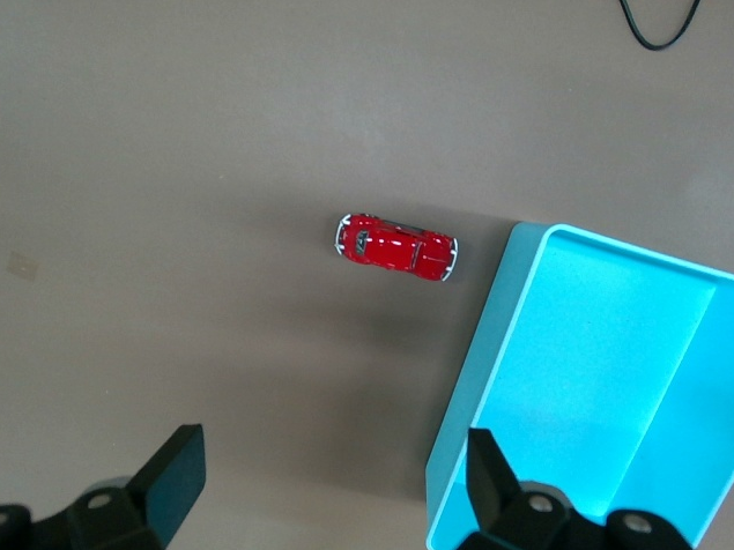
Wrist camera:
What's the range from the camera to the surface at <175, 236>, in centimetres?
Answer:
It's 44 cm away.
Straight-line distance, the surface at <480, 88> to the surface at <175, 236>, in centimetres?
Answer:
It's about 32 cm.
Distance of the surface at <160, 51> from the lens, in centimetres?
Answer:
It's 40 cm away.
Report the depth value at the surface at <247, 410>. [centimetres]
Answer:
The depth is 48 cm.
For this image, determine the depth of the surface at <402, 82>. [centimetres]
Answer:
The depth is 40 cm.
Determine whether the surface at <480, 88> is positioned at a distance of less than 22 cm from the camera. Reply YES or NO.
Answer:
NO
